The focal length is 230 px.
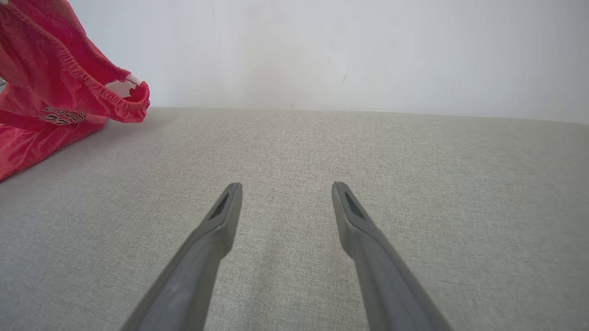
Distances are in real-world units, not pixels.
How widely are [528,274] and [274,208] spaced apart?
0.18 meters

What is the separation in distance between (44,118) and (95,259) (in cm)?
23.2

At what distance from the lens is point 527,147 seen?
0.24 metres

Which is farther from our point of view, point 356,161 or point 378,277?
point 356,161

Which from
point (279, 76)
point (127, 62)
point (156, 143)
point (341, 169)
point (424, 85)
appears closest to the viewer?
point (341, 169)

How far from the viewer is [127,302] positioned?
5.82 inches

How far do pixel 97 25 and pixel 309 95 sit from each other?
0.52 meters

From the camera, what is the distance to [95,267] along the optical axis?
0.549 feet

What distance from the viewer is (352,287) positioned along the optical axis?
0.471 ft

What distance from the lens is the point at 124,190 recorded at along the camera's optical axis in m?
0.23

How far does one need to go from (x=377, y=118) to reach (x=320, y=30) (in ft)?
0.69

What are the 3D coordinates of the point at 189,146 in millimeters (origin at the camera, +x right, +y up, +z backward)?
(-127, 22, -278)

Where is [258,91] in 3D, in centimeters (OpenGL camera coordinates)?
(-7.7, 16.6, -51.0)

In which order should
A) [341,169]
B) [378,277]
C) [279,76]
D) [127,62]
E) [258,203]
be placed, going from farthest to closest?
1. [127,62]
2. [279,76]
3. [341,169]
4. [258,203]
5. [378,277]

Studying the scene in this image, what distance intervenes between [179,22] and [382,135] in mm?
463

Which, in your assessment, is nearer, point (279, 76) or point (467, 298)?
point (467, 298)

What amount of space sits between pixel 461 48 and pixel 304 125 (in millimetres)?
312

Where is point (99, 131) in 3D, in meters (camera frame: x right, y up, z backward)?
(-0.298, 0.051, -0.339)

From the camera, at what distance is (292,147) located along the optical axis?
10.27 inches

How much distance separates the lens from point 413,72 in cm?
41.1

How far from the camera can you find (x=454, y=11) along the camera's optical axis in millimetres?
341

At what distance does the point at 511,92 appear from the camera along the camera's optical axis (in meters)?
0.39
